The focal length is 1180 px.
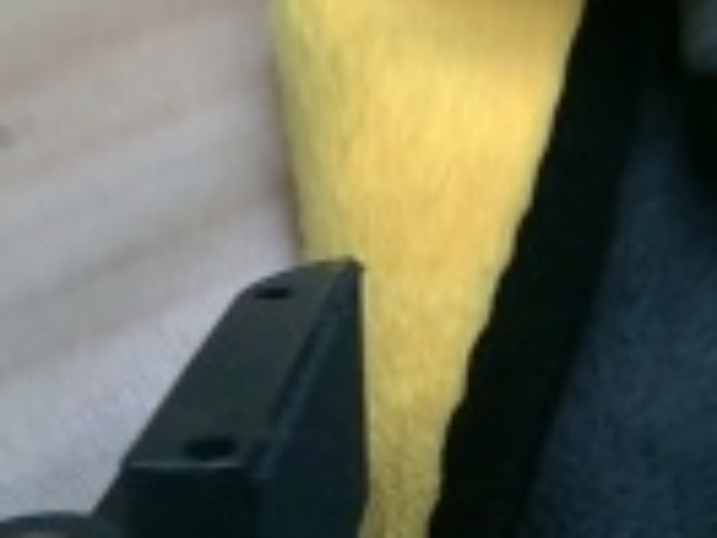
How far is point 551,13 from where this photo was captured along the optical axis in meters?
0.148

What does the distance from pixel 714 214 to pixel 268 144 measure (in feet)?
0.185

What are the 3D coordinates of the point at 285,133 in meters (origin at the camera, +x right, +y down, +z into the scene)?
(-0.009, -0.017, 0.151)

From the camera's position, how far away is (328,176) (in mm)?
139

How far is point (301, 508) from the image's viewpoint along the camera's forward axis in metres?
0.079

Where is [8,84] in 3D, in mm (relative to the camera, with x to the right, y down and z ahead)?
(-42, -22, 150)

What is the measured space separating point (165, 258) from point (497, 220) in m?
0.039

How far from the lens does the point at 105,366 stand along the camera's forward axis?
133mm

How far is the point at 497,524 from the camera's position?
0.117 meters

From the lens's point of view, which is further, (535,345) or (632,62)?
(632,62)

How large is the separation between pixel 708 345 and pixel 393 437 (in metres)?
0.042

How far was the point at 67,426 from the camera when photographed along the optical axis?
0.130 m

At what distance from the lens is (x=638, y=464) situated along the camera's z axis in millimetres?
127

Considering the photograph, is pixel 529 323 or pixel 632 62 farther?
pixel 632 62

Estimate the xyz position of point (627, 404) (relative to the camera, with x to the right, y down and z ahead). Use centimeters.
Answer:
(3.1, 1.5, 13.1)

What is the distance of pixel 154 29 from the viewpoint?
157 millimetres

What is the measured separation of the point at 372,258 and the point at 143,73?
0.042 meters

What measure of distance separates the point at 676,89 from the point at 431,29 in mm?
33

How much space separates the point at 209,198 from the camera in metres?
0.146
